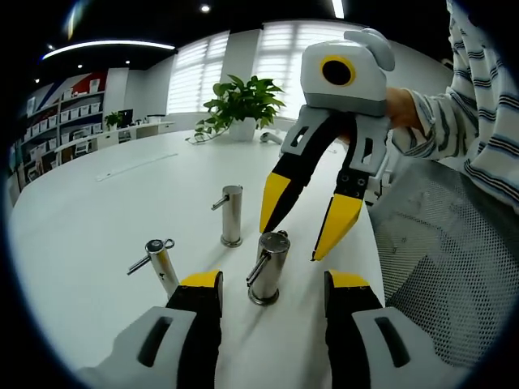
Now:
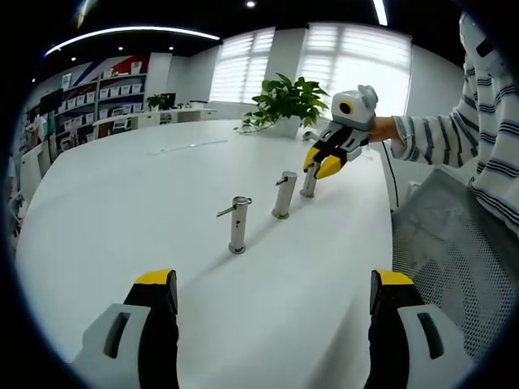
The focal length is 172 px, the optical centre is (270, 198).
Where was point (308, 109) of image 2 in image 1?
[263, 109]
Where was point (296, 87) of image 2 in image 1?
[249, 87]
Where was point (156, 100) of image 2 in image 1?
[113, 119]
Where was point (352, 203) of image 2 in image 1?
[321, 208]
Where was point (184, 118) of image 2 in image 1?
[142, 134]
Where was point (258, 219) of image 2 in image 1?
[204, 251]
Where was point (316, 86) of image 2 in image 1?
[270, 83]
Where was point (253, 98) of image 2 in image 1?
[204, 104]
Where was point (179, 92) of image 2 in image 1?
[137, 108]
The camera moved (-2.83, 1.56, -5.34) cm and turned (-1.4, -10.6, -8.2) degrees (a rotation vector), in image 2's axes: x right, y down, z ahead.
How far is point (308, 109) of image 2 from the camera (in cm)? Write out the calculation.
Match in image 1: (263, 109)
Lens distortion: too large to triangulate
Depth by eye ≈ 83.7 cm
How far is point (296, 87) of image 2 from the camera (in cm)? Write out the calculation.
Match in image 1: (249, 87)
Lens distortion: too large to triangulate
Depth by eye ≈ 79.4 cm
